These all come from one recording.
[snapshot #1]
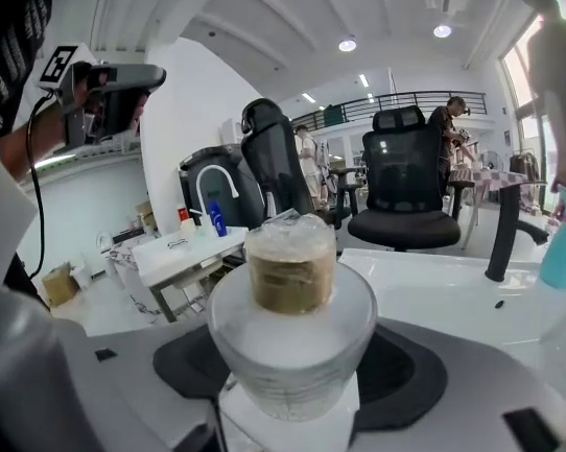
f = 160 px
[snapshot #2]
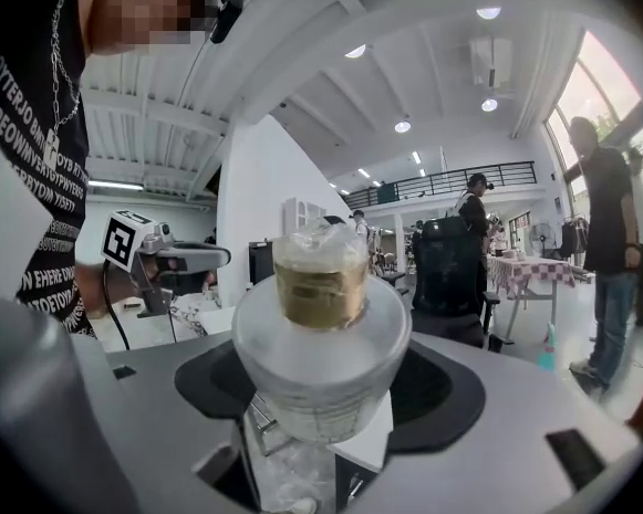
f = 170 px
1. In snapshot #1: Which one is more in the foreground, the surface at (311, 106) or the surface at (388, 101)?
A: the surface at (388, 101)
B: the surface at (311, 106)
A
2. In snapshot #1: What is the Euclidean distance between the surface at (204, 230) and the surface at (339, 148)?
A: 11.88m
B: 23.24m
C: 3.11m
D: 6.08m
D
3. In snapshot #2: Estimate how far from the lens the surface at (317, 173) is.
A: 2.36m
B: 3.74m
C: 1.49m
B
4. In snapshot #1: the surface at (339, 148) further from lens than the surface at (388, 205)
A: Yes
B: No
A
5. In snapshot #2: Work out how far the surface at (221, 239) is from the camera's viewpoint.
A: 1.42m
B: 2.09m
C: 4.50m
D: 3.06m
A
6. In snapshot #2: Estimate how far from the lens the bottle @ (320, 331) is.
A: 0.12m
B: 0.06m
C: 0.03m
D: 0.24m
B
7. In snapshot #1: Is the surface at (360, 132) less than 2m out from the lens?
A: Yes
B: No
B
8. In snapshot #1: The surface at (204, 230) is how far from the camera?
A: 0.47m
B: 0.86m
B
